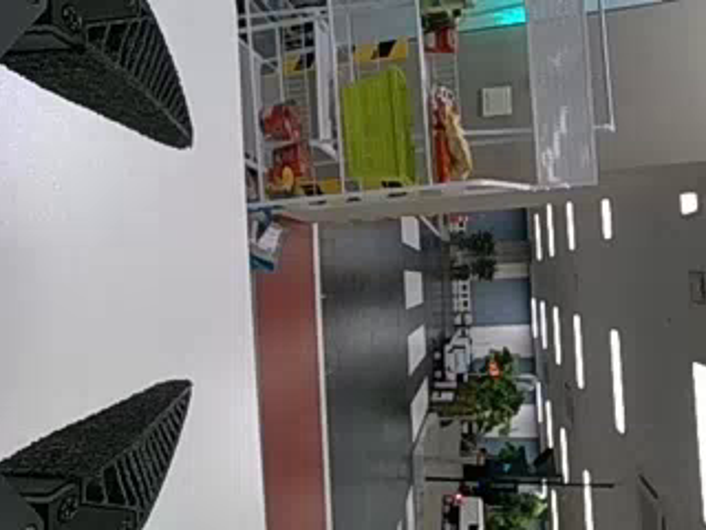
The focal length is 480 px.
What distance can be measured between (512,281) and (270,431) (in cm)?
615.2

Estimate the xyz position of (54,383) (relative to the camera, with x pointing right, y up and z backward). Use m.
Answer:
(-0.174, -0.069, -0.287)

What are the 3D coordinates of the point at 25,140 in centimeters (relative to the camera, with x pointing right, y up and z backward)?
(-18.5, 7.1, -27.8)

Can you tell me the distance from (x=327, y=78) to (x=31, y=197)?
1.853 metres

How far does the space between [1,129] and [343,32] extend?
167.2 cm

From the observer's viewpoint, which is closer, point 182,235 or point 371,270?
point 182,235

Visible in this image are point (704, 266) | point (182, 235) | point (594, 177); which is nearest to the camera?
point (182, 235)

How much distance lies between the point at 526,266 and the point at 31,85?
797.2 centimetres

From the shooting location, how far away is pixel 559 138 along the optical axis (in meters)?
1.593

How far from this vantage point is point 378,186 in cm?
162.7

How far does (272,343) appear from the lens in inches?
97.54

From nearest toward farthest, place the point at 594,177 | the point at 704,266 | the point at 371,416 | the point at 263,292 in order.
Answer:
the point at 594,177 → the point at 263,292 → the point at 704,266 → the point at 371,416

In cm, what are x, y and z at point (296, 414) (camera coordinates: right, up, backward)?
(-31.2, -83.8, -271.1)

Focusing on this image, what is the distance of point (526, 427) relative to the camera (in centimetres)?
747.1

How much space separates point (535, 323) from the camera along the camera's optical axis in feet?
24.831

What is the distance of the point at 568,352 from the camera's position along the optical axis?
738.8 cm

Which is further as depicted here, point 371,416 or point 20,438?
point 371,416

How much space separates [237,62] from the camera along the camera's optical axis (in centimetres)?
52.5

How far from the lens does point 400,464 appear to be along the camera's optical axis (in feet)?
17.930

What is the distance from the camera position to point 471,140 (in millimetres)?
2122

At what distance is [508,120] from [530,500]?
764.9 centimetres

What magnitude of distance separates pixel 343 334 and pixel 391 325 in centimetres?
193.8
